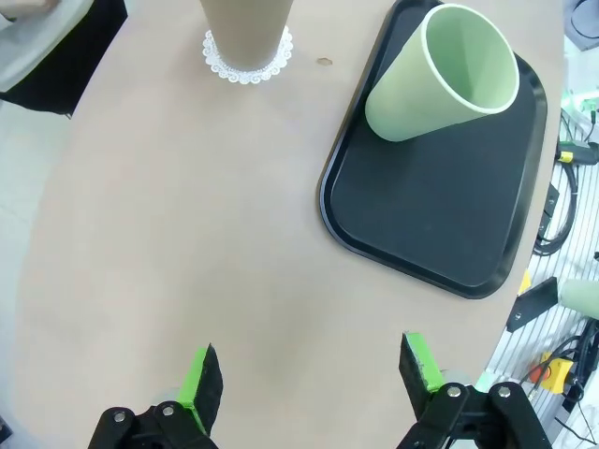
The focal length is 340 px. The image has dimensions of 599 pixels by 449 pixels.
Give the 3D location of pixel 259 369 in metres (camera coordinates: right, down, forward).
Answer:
(-0.042, 0.154, 0.340)

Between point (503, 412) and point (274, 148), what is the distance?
30.4cm

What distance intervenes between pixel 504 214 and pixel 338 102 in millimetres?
249

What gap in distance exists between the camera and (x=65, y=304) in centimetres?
30.8

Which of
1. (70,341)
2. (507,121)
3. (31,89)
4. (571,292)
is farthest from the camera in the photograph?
(571,292)

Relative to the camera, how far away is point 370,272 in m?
0.353

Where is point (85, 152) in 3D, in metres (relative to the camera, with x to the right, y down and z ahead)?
(-0.229, -0.079, 0.308)

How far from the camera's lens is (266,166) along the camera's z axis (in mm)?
335

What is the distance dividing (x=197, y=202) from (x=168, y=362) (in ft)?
0.572

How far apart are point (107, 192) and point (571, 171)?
83.2 centimetres

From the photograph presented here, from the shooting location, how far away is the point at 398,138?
0.334 m

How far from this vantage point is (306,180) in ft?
1.120

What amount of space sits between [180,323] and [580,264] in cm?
81.3

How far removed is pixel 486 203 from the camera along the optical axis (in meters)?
0.368

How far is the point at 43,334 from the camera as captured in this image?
0.994ft

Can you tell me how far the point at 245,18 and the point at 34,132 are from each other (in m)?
1.414

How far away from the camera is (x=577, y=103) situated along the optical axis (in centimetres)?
53.4

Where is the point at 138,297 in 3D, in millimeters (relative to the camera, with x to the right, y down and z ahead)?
(-166, 74, 321)

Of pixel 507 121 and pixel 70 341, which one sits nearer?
pixel 70 341

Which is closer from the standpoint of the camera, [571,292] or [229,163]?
[229,163]

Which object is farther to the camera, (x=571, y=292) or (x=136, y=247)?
(x=571, y=292)

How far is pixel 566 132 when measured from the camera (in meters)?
0.565

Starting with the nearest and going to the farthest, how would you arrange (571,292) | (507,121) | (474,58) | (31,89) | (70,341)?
(474,58)
(70,341)
(507,121)
(31,89)
(571,292)
